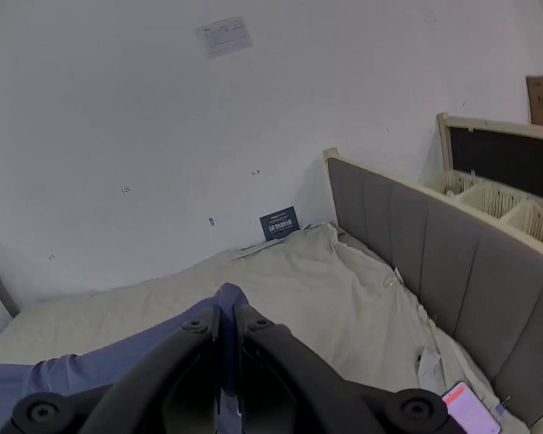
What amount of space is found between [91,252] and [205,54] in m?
1.137

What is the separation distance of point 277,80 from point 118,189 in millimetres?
891

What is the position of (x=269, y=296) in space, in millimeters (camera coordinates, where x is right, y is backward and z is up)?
(-3, -840, -270)

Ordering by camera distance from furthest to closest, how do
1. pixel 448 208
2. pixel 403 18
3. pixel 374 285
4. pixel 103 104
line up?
pixel 403 18
pixel 103 104
pixel 374 285
pixel 448 208

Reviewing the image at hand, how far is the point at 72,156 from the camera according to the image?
0.935m

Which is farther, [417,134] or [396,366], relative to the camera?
[417,134]

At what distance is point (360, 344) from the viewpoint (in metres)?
0.567

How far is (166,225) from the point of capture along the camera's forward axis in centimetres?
114.5

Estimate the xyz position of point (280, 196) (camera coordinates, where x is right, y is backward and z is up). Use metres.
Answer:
(0.044, -1.214, 0.097)

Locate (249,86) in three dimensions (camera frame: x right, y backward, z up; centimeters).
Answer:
(-8.3, -101.5, 56.6)

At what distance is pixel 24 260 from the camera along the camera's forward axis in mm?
1031

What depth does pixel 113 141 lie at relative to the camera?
37.90 inches

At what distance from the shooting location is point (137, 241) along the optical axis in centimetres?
114.0

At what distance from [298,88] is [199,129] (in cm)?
48.7

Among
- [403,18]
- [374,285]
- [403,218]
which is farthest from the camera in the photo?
[403,18]

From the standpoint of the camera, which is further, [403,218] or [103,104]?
[103,104]

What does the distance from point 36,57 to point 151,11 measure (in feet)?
2.120

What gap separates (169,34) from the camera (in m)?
0.854

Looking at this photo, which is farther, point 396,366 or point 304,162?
point 304,162

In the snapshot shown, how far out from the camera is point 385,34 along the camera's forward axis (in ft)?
3.407

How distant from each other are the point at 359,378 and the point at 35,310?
5.506ft

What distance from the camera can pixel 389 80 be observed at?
112.8cm

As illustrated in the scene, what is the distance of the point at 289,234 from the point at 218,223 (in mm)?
341
